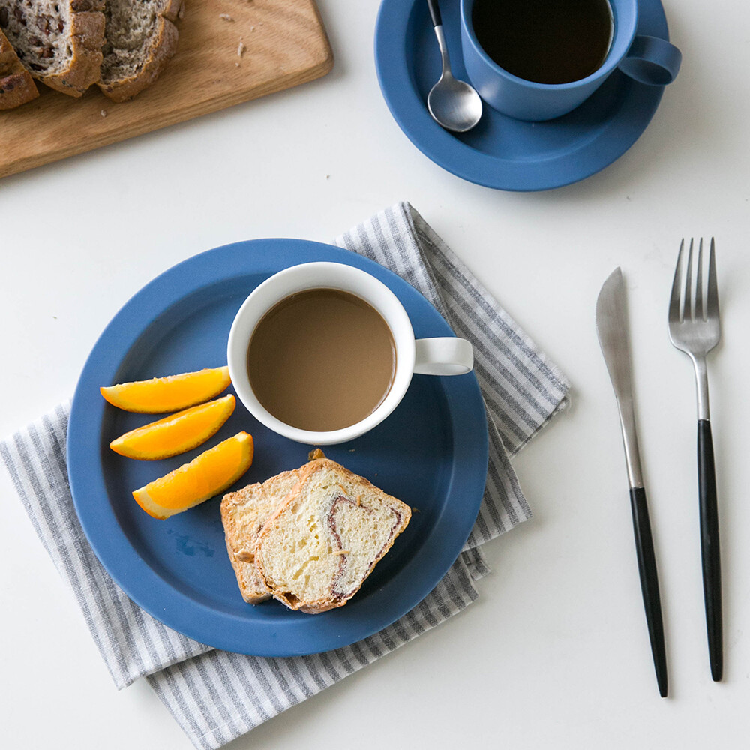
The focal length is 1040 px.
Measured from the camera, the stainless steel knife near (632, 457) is 525 mm away.
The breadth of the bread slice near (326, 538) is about 67 mm.
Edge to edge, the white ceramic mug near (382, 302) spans 80 mm.
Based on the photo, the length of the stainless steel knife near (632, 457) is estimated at 217 mm.
